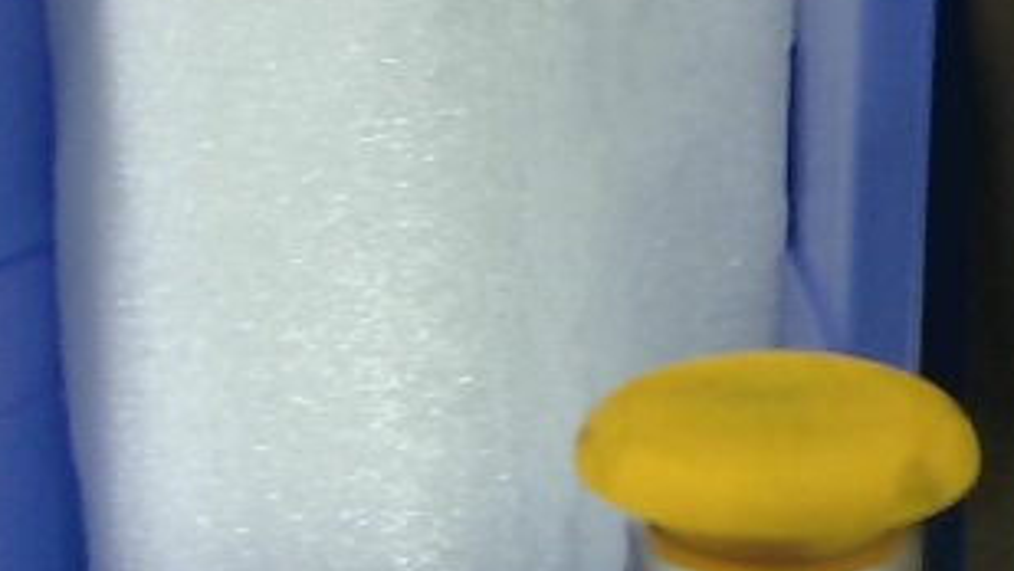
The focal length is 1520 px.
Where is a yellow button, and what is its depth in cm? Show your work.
Position in the image: (762, 457)
Edge pixels: (579, 459), (976, 459)
Size in the image = 976 - 579 = 397 px
Physical size: about 3.9 cm
Distance = focal length * physical size / size in the image = 1520 * 3.9 / 397 = 14.9 cm
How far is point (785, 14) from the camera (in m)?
0.342
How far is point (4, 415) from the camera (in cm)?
33.3
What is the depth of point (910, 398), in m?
0.151
